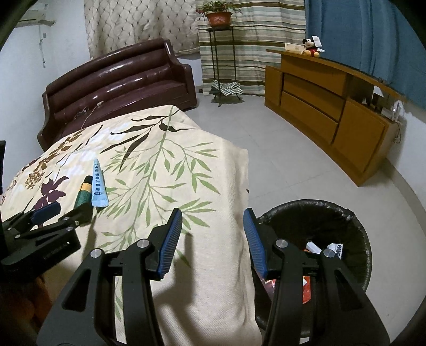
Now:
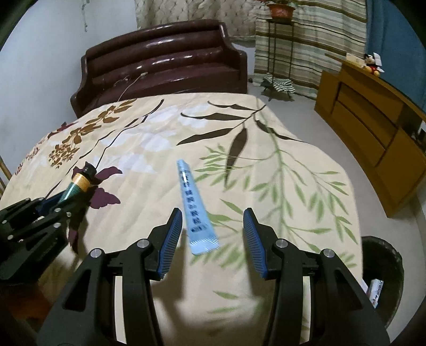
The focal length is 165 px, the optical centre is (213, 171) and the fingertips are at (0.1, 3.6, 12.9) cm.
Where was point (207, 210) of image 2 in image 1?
[106, 186]
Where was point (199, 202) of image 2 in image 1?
[102, 182]
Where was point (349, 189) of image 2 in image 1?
[221, 153]
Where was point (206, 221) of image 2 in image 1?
[103, 192]
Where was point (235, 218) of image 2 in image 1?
[120, 188]
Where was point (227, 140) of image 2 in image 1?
[131, 143]
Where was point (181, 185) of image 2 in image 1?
[94, 175]
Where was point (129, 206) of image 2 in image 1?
[69, 196]
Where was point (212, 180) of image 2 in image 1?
[113, 169]
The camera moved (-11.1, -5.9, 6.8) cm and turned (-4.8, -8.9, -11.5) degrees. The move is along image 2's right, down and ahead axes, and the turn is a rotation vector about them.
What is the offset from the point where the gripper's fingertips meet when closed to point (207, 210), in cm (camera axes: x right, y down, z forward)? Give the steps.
Match in image 1: (106, 186)
Lens distortion: too large to triangulate
Depth ≈ 14.7 cm
Right of the camera = (x - centre x) · depth / focal length = (207 - 213) · 14.7 / 165 = -0.5 cm
Down from the camera = (y - centre y) · depth / focal length = (210 - 171) · 14.7 / 165 = 3.5 cm
From the fingertips = (right, down, depth) - fingertips = (-0.5, 3.5, 14.7) - (0.1, 3.6, 12.9) = (-0.6, -0.1, 1.8) cm
Is that point where the fingertips would close? no
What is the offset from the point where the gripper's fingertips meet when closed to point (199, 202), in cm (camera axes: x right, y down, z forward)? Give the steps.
Match in image 1: (102, 182)
Lens distortion: too large to triangulate
Depth ≈ 14.2 cm
Right of the camera = (x - centre x) · depth / focal length = (199 - 213) · 14.2 / 165 = -1.2 cm
Down from the camera = (y - centre y) · depth / focal length = (202 - 171) · 14.2 / 165 = 2.7 cm
From the fingertips = (right, down, depth) - fingertips = (-1.2, 2.7, 14.2) - (0.1, 3.6, 12.9) = (-1.3, -0.9, 1.3) cm
Is that point where the fingertips would close? maybe
